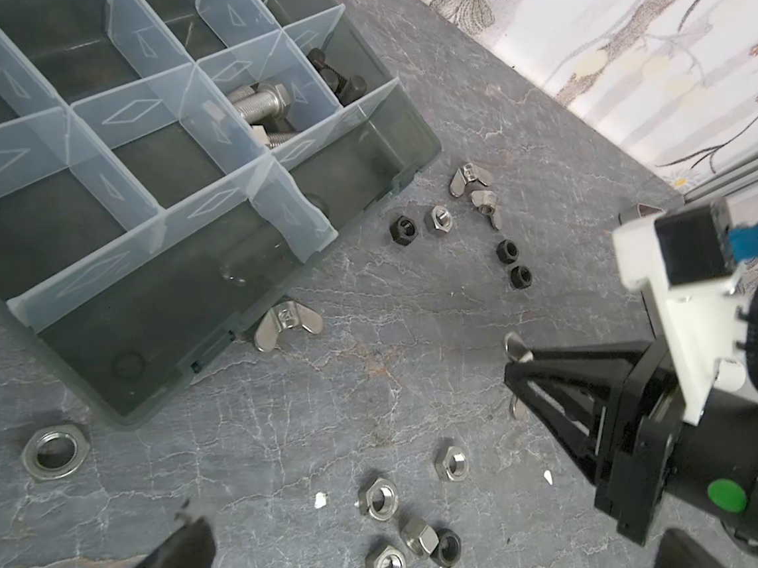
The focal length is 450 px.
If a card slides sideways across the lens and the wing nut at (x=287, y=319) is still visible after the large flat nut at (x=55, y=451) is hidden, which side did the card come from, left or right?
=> left
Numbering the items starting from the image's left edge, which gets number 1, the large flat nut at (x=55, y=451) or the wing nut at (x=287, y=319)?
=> the large flat nut
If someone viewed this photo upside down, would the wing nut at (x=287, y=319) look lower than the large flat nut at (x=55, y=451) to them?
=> yes
